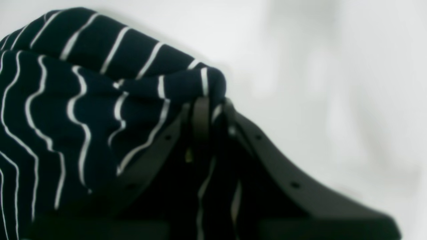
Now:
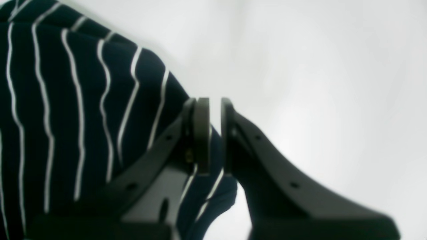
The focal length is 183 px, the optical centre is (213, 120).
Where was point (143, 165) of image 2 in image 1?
on the gripper
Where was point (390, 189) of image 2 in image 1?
out of view
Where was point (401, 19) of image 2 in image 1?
out of view
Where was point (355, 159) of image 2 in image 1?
out of view
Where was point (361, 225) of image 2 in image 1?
on the gripper
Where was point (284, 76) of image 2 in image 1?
out of view
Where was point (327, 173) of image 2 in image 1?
out of view
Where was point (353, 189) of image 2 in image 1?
out of view
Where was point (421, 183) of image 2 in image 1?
out of view
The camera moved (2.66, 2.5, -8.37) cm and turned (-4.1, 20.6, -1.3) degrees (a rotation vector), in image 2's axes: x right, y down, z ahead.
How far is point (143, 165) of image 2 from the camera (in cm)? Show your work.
In image 1: it moves with the camera, so can't triangulate
Depth by eye: about 6.8 cm
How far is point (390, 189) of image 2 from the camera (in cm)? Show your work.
In image 1: out of view, so can't triangulate
Depth by eye: about 22.9 cm
